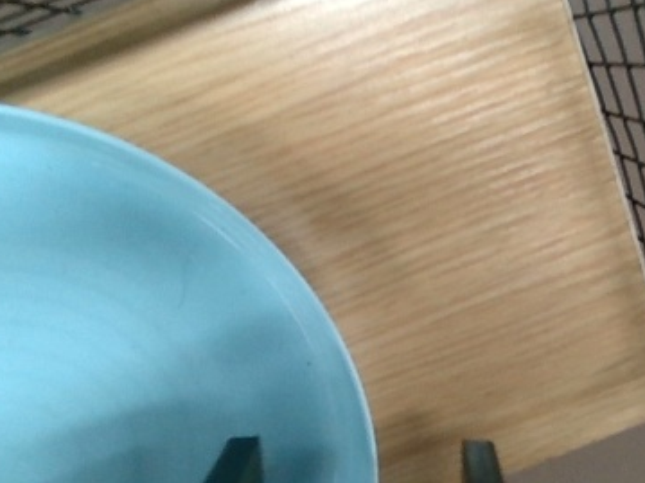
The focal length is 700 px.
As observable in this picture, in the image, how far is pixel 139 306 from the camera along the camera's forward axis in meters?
0.173

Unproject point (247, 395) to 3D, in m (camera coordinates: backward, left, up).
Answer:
(-0.175, 0.018, -0.038)

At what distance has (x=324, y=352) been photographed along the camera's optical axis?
0.534ft

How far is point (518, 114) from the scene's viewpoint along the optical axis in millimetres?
168

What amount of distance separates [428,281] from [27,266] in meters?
0.096

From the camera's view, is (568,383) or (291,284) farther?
(568,383)

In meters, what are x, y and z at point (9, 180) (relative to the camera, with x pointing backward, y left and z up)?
(-0.158, 0.067, 0.013)

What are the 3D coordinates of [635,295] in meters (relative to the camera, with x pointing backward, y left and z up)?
(-0.179, -0.084, -0.015)

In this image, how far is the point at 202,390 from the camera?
178 millimetres

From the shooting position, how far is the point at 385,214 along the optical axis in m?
0.177

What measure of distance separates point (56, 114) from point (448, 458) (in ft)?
0.444

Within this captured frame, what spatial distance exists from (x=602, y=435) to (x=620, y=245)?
0.184 feet

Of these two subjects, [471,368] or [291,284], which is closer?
[291,284]

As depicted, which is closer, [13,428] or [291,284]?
[291,284]

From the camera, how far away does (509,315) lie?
182mm

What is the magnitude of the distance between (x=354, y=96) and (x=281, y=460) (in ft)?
0.300

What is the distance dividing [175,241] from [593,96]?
0.107m

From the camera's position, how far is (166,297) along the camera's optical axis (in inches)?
6.73

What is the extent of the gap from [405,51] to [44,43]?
0.277 feet

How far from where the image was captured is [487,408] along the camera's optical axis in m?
0.189

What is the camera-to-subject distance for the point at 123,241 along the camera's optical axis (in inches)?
6.50
